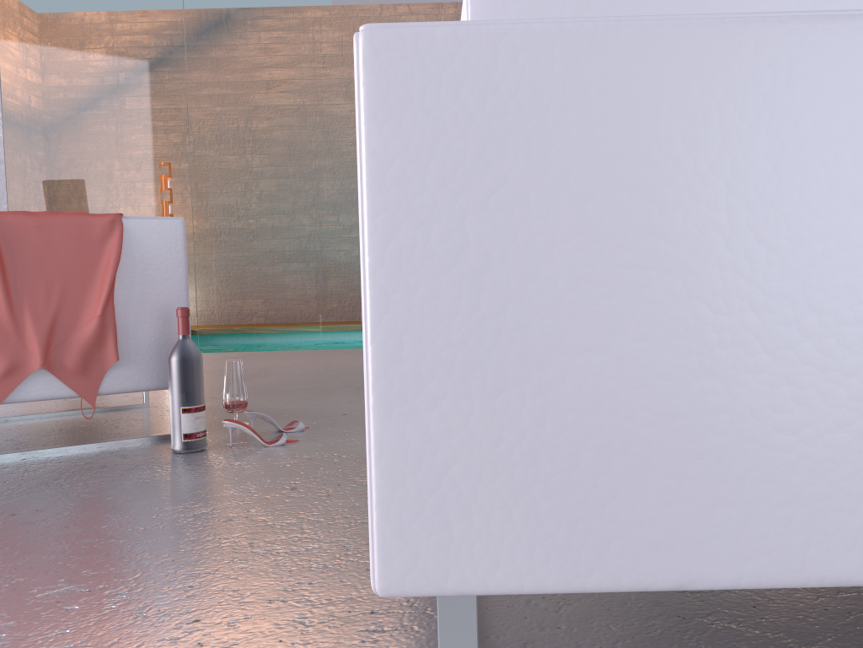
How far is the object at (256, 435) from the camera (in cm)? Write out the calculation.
Opposite edges: (230, 438), (298, 440)
True size ≈ 21.2 cm
Size in pixels = √((298 - 230)² + (440 - 438)²) = 68 px
Focal length ≈ 750 px
Depth = focal length · true size / size in pixels = 750 · 21.2 / 68 = 233.8 cm
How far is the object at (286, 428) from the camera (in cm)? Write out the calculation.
Opposite edges: (244, 413), (309, 426)
True size ≈ 22.3 cm
Size in pixels = √((309 - 244)² + (426 - 413)²) = 66 px
Depth = focal length · true size / size in pixels = 750 · 22.3 / 66 = 253.4 cm
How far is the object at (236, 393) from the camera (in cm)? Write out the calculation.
Opposite edges: (235, 360), (235, 419)
True size ≈ 21.1 cm
Size in pixels = 419 - 360 = 59 px
Depth = focal length · true size / size in pixels = 750 · 21.1 / 59 = 268.2 cm
